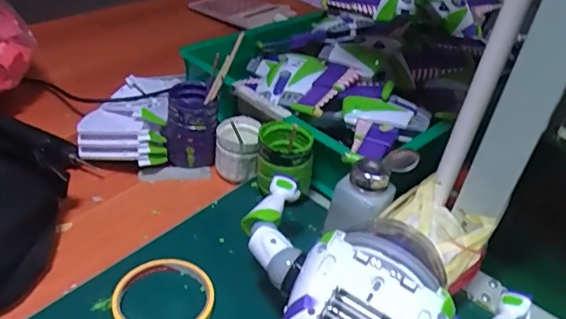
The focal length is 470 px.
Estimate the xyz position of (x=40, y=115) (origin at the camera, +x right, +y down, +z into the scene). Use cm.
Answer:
(-32.4, -5.8, 63.4)

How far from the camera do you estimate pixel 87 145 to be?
0.572 meters

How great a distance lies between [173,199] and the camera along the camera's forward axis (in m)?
0.560

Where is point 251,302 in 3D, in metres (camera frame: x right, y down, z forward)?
(-0.030, 0.136, 0.451)

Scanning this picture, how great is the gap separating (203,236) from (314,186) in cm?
15.5

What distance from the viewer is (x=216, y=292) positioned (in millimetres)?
455

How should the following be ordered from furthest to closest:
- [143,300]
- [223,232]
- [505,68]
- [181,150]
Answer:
[181,150]
[223,232]
[143,300]
[505,68]

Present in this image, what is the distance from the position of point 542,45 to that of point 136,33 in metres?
0.724

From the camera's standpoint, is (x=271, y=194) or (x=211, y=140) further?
(x=211, y=140)

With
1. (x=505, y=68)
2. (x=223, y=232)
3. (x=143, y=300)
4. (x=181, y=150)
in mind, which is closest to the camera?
(x=505, y=68)

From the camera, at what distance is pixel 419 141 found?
22.44 inches

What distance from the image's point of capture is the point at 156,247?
1.574 feet

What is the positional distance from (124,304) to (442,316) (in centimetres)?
27.0

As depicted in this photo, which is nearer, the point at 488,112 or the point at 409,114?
the point at 488,112

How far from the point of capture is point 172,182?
58.2 centimetres

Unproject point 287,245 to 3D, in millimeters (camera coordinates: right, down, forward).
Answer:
(4, 74, 408)

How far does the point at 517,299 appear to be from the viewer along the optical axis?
16.23 inches

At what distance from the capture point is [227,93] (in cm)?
60.4

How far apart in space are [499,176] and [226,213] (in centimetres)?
28.4

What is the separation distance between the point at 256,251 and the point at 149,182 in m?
0.223

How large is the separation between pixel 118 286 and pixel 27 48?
1.257 feet

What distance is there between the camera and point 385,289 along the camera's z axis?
1.193 ft
